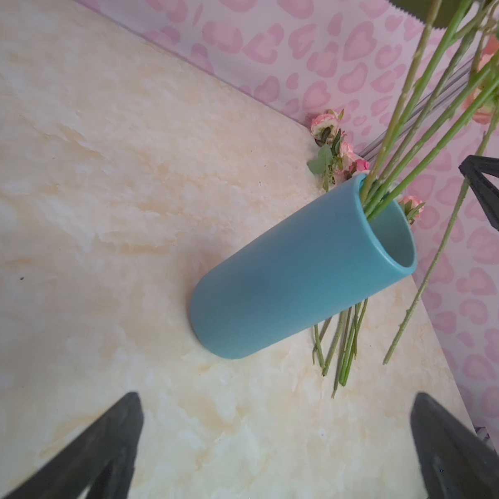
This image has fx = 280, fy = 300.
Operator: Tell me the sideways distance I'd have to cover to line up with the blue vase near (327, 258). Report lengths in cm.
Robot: right by 3.7 centimeters
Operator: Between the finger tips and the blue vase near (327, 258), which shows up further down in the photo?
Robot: the finger tips
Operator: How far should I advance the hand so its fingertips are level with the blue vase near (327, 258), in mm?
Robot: 99 millimeters
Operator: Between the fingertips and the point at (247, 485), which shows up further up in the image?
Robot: the fingertips
